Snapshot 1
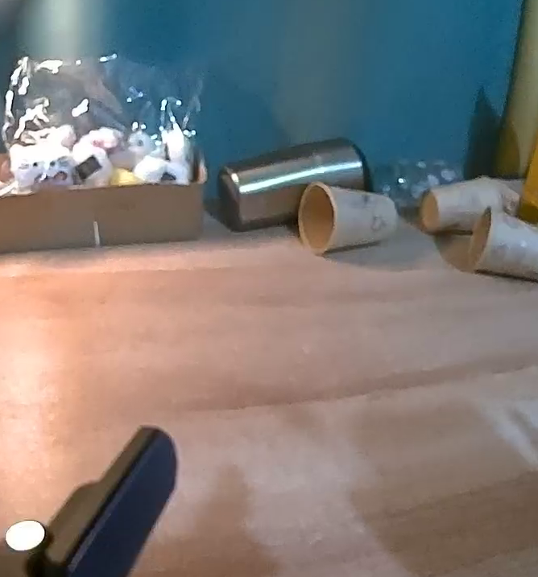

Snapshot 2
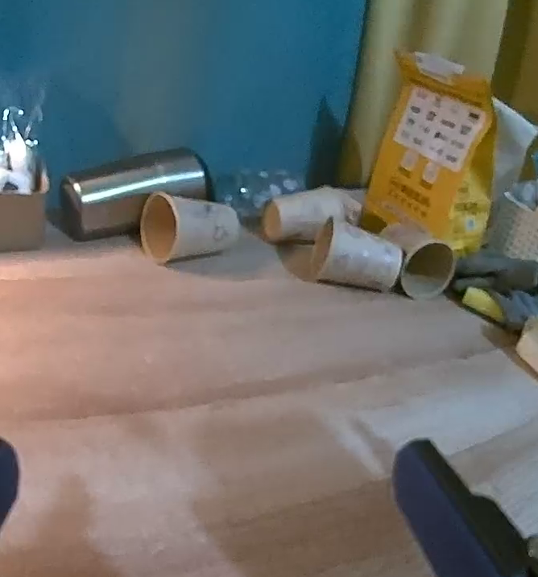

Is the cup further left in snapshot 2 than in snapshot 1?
yes
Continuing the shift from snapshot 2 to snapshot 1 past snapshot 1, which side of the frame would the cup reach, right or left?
right
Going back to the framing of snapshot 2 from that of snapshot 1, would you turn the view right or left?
right
